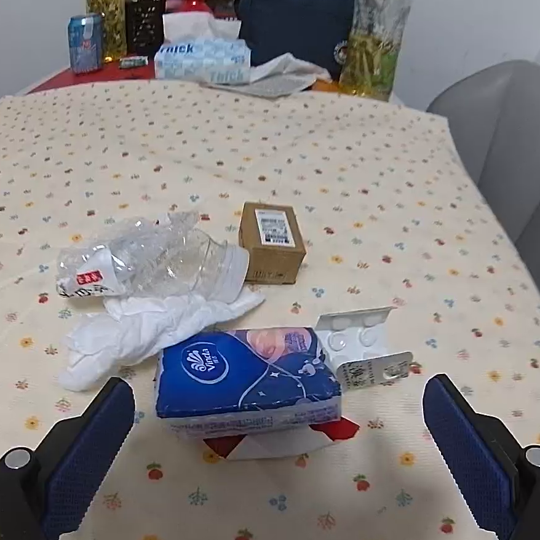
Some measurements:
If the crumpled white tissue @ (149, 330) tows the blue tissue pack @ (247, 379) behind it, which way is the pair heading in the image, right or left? left
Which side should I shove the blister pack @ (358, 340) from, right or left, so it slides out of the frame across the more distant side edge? right
